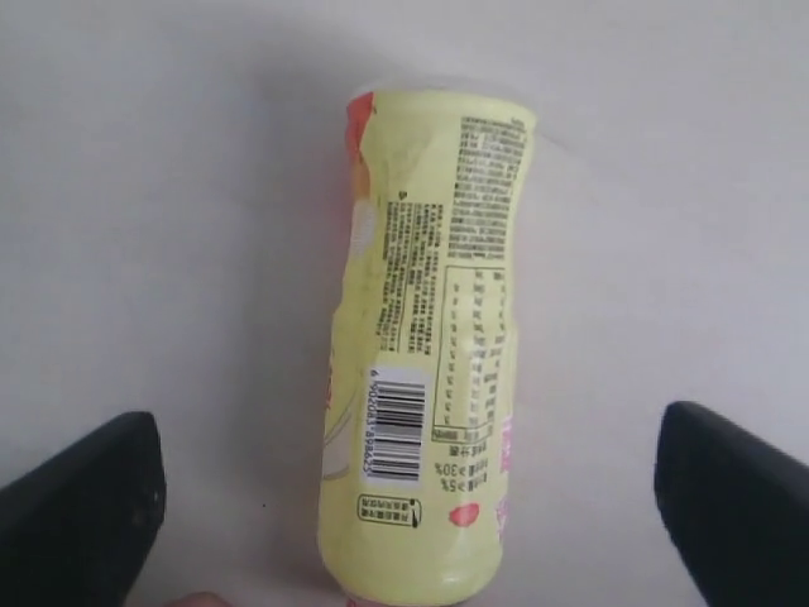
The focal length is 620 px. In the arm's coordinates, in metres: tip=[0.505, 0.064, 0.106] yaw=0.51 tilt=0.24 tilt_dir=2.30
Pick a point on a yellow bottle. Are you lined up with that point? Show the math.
Yellow bottle: at (417, 441)
Where the gripper would land: (415, 365)
Gap right in the image: about 0.001 m
Gap up in the image: about -0.023 m
Image right, in the arm's axes = (cos(yaw), sin(yaw)) = (cos(0.51), sin(0.51)) = (0.873, 0.488)
Image up, in the arm's axes = (-sin(yaw), cos(yaw)) = (-0.488, 0.873)
Move = gap right * image right + gap up * image up = 0.001 * (0.873, 0.488) + (-0.023) * (-0.488, 0.873) = (0.012, -0.020) m
Target = tip + move = (0.505, 0.064) + (0.012, -0.020) = (0.517, 0.044) m
Length of the move = sqrt(0.012^2 + (-0.020)^2) = 0.023 m
Lined up (within 0.02 m)? 0.023 >= 0.02, so no
